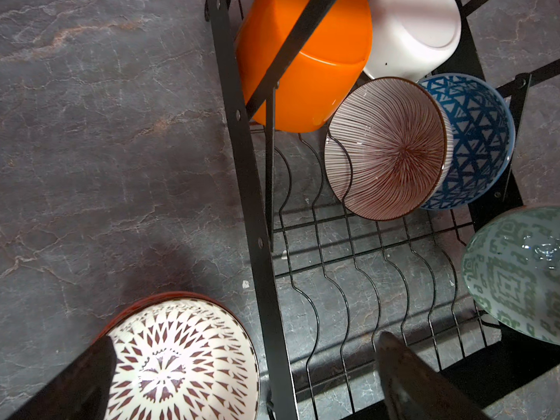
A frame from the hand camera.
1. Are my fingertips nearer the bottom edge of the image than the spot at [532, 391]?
no
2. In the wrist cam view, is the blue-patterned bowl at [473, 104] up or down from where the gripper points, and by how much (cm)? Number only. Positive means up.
5.4
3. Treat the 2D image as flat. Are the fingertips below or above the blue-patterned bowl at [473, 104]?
below
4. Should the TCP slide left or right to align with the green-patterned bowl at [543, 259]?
right
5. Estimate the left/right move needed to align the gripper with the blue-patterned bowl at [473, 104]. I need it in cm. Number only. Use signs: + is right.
19.6
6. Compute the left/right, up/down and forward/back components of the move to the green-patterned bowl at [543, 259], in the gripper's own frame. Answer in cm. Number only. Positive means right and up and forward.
[27.3, -6.7, 12.8]
